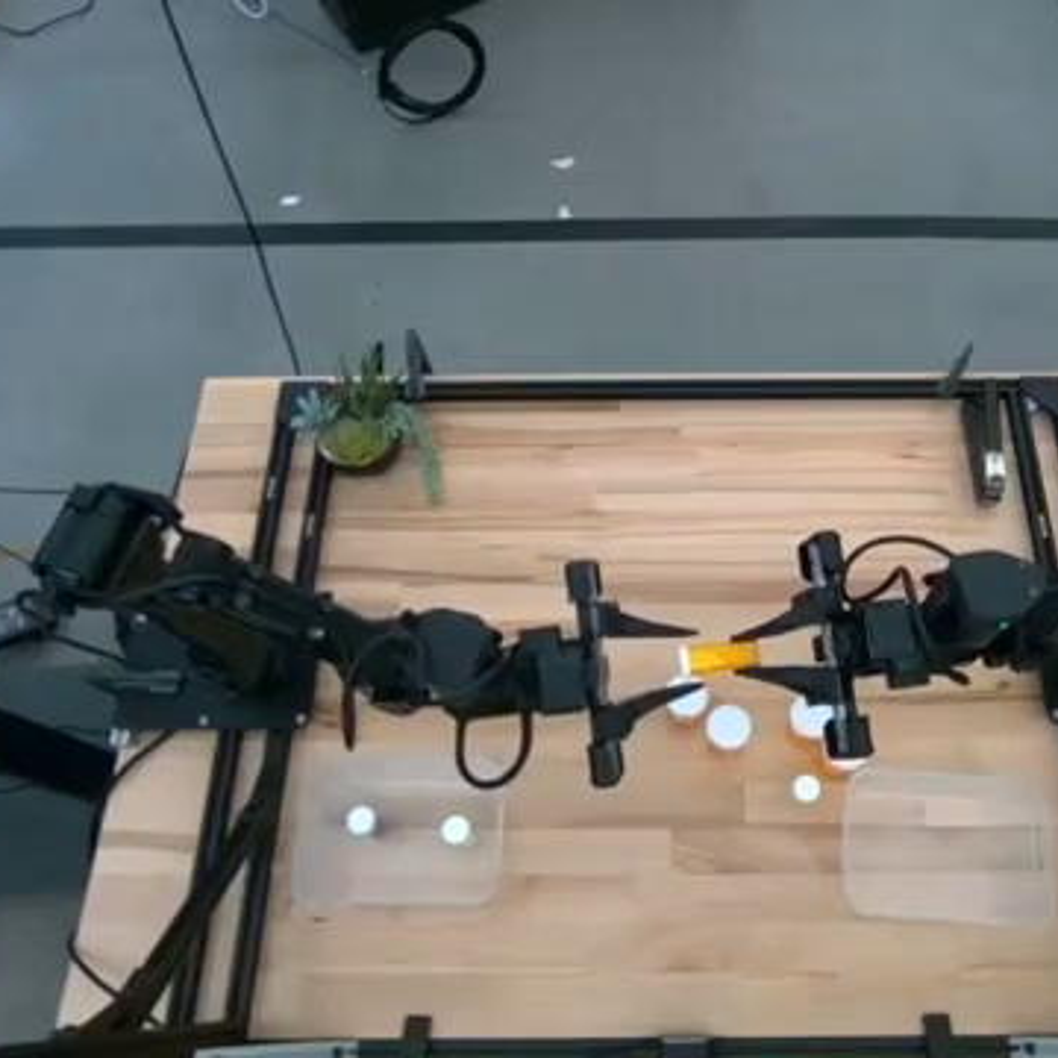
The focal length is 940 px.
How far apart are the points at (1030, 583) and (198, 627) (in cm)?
69.9
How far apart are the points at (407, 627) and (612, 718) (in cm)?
17.5
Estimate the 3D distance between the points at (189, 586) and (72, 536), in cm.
9.2
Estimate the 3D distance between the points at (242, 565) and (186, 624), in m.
0.162
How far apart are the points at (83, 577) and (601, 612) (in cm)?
37.7
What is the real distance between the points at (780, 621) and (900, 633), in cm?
10.0
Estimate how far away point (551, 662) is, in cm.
68.7
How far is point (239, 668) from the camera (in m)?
0.881
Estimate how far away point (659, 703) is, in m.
0.747
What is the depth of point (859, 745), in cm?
71.9
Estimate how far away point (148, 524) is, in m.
0.708
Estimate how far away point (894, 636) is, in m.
0.692
